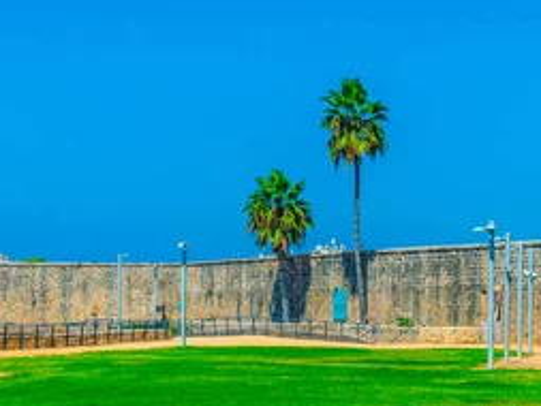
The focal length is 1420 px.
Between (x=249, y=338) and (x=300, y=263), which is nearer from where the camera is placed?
(x=249, y=338)

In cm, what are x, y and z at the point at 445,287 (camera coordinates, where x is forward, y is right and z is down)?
(6195, 765, 369)

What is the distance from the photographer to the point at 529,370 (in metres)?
34.5

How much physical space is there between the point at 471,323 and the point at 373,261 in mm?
9912

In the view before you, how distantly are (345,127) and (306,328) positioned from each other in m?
13.1

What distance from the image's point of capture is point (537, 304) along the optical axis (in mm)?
56366

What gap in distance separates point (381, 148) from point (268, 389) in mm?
44661

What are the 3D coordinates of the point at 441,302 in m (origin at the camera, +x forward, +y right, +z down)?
(62.28, 7.50, 4.37)

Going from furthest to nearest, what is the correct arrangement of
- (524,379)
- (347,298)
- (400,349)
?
(347,298) > (400,349) > (524,379)

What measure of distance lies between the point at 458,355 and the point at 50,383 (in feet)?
61.5

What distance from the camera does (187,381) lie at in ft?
97.0

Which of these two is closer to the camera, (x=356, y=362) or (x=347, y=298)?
(x=356, y=362)

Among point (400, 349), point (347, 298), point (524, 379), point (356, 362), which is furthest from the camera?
point (347, 298)

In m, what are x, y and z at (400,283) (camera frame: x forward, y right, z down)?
(66.00, 6.06, 3.73)

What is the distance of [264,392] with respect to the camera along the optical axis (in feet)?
86.1

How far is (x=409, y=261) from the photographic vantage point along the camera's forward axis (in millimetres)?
65200

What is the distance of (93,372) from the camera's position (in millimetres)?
33131

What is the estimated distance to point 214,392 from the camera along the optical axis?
86.1 ft

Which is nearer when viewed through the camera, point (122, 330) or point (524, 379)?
point (524, 379)

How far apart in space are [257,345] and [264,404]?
30695 millimetres

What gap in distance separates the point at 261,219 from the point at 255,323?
700 cm

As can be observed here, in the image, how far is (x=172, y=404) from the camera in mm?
23166

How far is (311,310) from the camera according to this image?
241 ft
